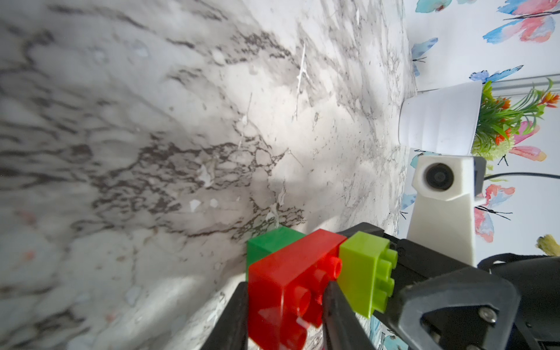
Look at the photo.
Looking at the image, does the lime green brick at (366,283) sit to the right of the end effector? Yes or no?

Yes

